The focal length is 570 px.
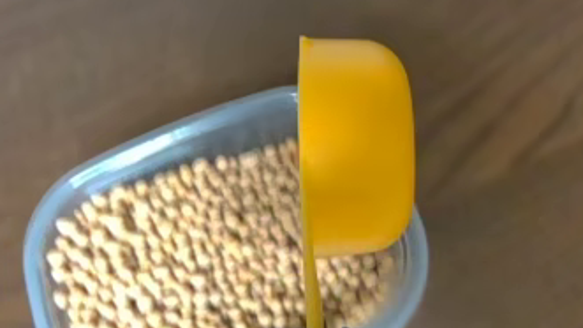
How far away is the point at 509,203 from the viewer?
0.30 metres

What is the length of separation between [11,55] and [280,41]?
17.0 cm

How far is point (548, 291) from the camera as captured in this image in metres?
0.28

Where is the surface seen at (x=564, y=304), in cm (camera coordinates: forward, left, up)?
(27.8, -13.7, -7.0)

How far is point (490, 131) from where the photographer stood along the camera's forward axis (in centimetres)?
31.4

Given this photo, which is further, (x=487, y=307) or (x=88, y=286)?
(x=487, y=307)

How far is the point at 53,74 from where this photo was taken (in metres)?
0.36

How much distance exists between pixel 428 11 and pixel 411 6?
1.1 centimetres

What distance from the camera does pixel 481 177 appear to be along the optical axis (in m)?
0.31

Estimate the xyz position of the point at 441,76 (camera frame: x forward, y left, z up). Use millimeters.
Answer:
(329, -87, 50)

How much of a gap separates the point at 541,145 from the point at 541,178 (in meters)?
0.02

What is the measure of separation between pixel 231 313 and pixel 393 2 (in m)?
0.21

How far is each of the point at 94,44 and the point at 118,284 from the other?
0.595ft

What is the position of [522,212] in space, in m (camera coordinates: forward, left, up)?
(0.297, -0.122, -0.026)

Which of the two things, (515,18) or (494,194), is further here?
(515,18)

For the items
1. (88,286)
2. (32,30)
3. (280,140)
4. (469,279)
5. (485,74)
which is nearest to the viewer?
(88,286)

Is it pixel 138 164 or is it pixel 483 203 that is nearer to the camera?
pixel 138 164

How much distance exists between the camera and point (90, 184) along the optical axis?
251 millimetres

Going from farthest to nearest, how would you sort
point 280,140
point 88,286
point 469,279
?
point 469,279, point 280,140, point 88,286

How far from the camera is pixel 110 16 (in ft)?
1.21

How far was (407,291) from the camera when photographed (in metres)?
0.22

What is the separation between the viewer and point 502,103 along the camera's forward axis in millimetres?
320

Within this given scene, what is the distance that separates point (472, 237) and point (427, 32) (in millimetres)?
125
